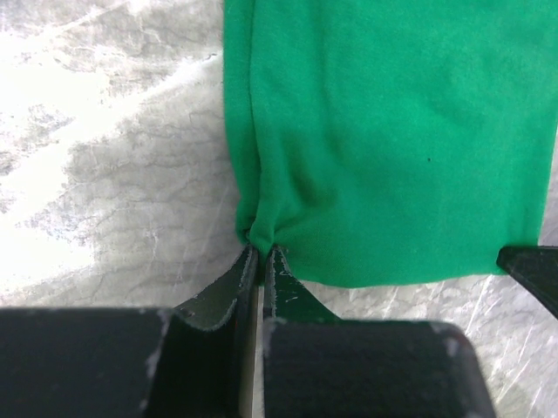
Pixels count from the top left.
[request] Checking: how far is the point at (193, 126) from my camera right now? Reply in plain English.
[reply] That's 5.2 in.
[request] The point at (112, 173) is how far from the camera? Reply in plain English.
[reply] Around 4.9 in.
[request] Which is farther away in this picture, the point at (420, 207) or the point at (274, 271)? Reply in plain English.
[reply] The more distant is the point at (420, 207).
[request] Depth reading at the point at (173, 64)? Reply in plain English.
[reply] About 5.0 in.
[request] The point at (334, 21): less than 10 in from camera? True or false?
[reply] True.
